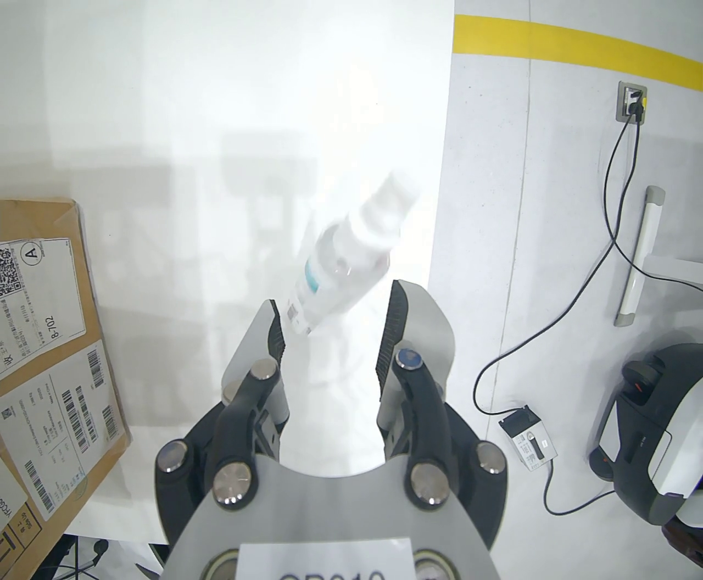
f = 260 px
Q: need distance the point at 191,394 to the point at 391,494
A) 114 millimetres B) 248 millimetres C) 24 millimetres D) 53 millimetres
A: B)
Q: Please determine whether the point at 546,229 is closer to the camera than the point at 391,494.
A) No B) Yes
A: A)
Q: Find the distance between the point at 325,169 and the camera.
A) 51 millimetres B) 99 millimetres C) 193 millimetres
A: C)
